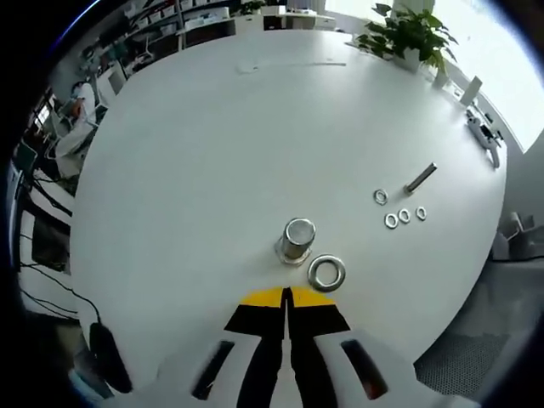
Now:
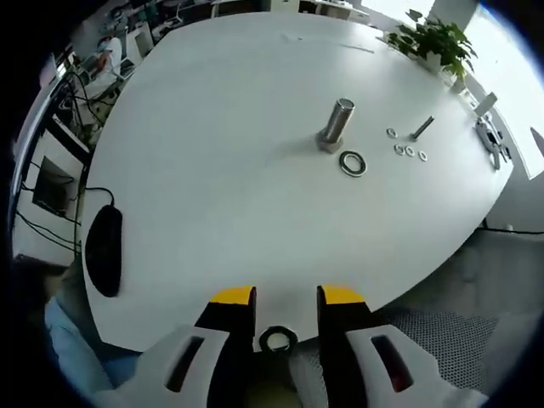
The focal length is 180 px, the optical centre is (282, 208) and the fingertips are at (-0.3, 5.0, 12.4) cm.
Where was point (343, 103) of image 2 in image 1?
[293, 235]
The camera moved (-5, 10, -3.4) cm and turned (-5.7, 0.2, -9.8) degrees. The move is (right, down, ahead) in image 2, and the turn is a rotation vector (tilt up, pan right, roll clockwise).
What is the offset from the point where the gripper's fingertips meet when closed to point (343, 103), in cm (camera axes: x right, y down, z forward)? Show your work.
Same point in image 1: (293, 235)
Lens distortion: too large to triangulate
Depth by eye ≈ 13.7 cm
Right of the camera ≈ 5.5 cm
Down from the camera ≈ -9.6 cm
From the fingertips = (right, down, depth) - fingertips = (5.5, -9.6, 13.7) - (-0.3, 5.0, 12.4) = (5.8, -14.6, 1.3) cm
If I closed now, would that point be between the fingertips? no
